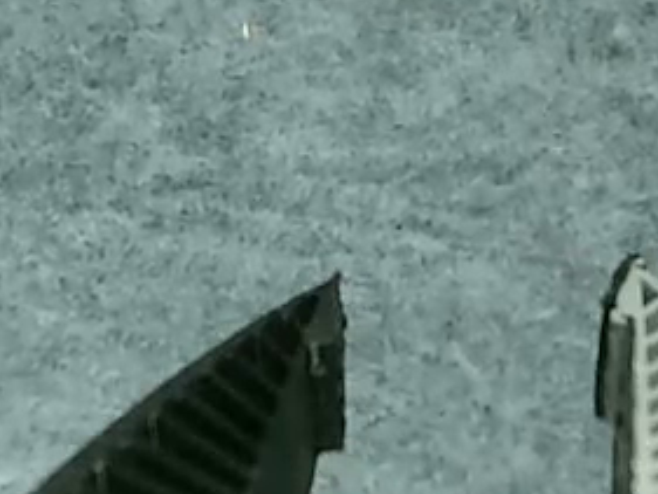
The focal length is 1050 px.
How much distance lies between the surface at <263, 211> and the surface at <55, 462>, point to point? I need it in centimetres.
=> 5 centimetres
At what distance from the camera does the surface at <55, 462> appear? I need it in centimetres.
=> 16 centimetres
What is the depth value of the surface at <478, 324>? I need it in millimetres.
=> 153 millimetres
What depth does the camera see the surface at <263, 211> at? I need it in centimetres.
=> 15 centimetres
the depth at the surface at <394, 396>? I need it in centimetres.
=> 15 centimetres
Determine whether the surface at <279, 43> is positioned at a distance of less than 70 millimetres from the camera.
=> no
